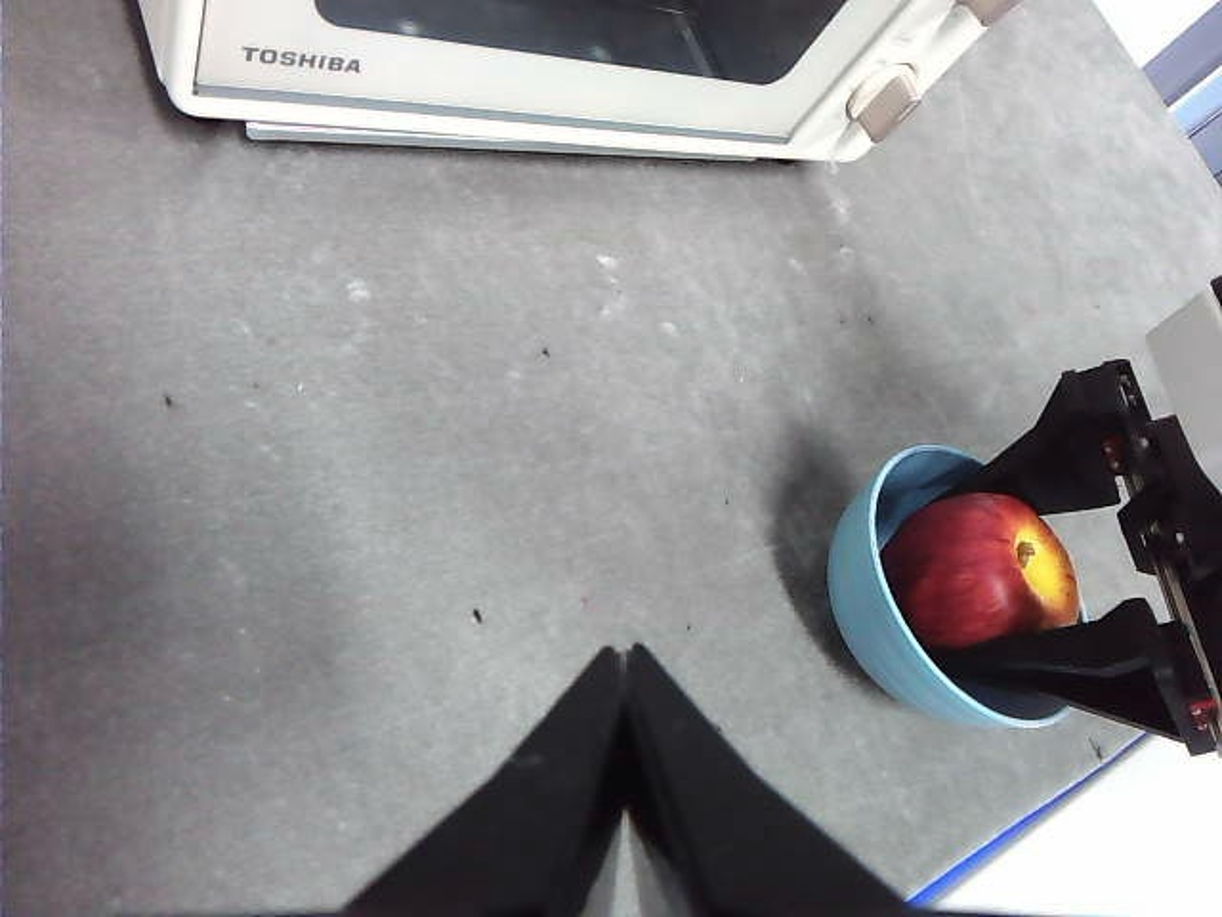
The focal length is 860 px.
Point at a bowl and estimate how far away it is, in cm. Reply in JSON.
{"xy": [923, 472], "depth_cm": 39.0}
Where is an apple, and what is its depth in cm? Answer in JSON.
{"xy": [978, 568], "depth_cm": 34.2}
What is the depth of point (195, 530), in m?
0.279
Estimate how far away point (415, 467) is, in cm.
32.5
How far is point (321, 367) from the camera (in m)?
0.325
